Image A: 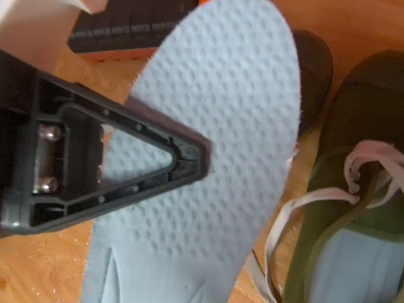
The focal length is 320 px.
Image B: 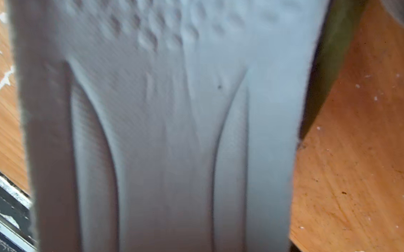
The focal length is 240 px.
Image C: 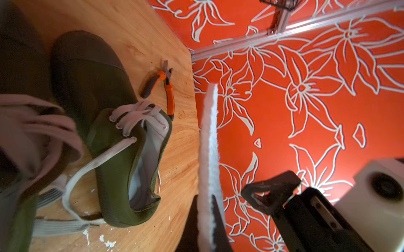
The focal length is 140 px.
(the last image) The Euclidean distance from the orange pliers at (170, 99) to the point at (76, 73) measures 10.0 inches.
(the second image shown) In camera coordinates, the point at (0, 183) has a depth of 7.3 inches.
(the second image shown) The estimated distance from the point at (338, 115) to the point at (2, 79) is 7.9 inches.
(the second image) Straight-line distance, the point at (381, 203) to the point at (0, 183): 11.1 inches.
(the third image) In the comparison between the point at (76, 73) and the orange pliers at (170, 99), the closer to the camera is the point at (76, 73).
